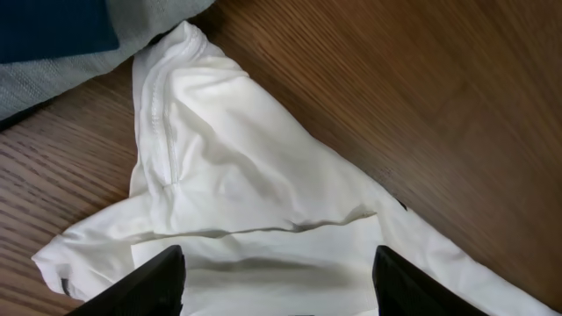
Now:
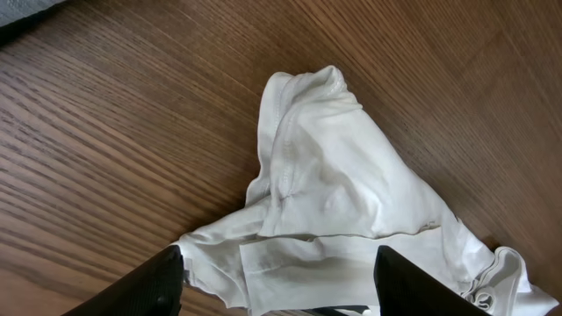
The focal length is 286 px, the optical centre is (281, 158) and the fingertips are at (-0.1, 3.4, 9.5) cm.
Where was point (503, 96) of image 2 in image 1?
[477, 137]
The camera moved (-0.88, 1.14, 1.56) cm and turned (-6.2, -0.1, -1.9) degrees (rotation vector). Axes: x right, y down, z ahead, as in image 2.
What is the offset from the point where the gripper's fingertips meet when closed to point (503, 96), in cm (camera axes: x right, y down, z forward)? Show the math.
Same point in image 1: (477, 137)
Lens distortion: small
Without the rotation = (477, 137) rotated by (6.2, 0.1, 1.9) degrees = (481, 112)
Parallax in x = 481 − 503 = -22 px
Pixels from centre = 481 − 281 = 200 px
Depth = (focal length × move right − pixels from centre × move ahead) ÷ parallax = (286 × (-0.88) − 200 × 1.56) ÷ (-22) = (-251.68 − 312) ÷ (-22) = -563.68 ÷ (-22) = 25.6 cm
Right of the camera ≈ 20.2 cm
Down from the camera ≈ -5.7 cm
Offset = (right, down, depth) − fingertips = (20.2, -5.7, 25.6) − (-0.1, 3.4, 9.5) = (20.3, -9.1, 16.1) cm
Between the fingers? no
